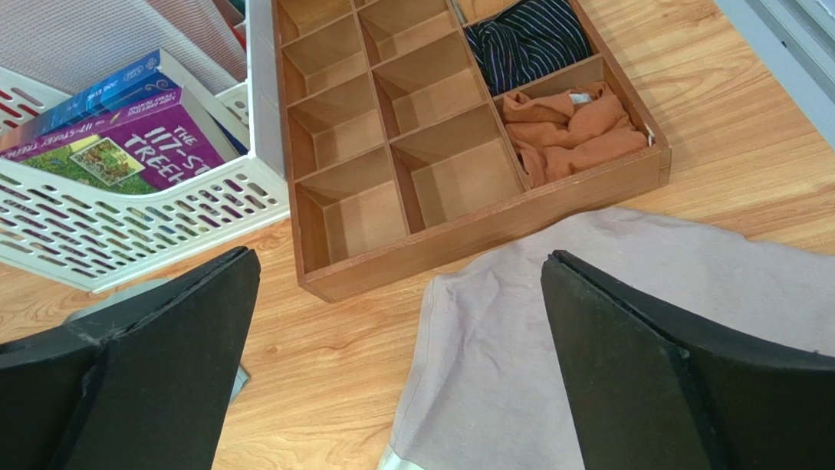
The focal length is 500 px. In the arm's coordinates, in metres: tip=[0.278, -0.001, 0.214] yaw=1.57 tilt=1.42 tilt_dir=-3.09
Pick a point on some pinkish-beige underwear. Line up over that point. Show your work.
Pinkish-beige underwear: at (490, 365)
Going straight down, the gripper lands at: (517, 379)
Error right in the image ≈ -0.016 m
Error up in the image ≈ 0.010 m
Image right, in the arm's axes = (cos(yaw), sin(yaw)) = (cos(1.57), sin(1.57)) = (0.001, 1.000)
Image up, in the arm's axes = (-sin(yaw), cos(yaw)) = (-1.000, 0.001)
Move = error right × image right + error up × image up = -0.016 × (0.001, 1.000) + 0.010 × (-1.000, 0.001) = (-0.010, -0.016) m
New position = tip + move = (0.278, -0.001) + (-0.010, -0.016) = (0.268, -0.017) m
Length of the move = √((-0.010)² + (-0.016)²) = 0.019 m
Lined up before the move (within 0.02 m)? 0.019 < 0.02, so yes
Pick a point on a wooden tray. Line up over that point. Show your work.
Wooden tray: at (490, 227)
Going straight down, the gripper lands at: (517, 379)
Error right in the image ≈ -0.001 m
Error up in the image ≈ 0.094 m
Image right, in the arm's axes = (cos(yaw), sin(yaw)) = (cos(1.57), sin(1.57)) = (0.001, 1.000)
Image up, in the arm's axes = (-sin(yaw), cos(yaw)) = (-1.000, 0.001)
Move = error right × image right + error up × image up = -0.001 × (0.001, 1.000) + 0.094 × (-1.000, 0.001) = (-0.094, -0.001) m
New position = tip + move = (0.278, -0.001) + (-0.094, -0.001) = (0.184, -0.002) m
Length of the move = √((-0.094)² + (-0.001)²) = 0.094 m
Lined up before the move (within 0.02 m)? 0.094 ≥ 0.02, so no
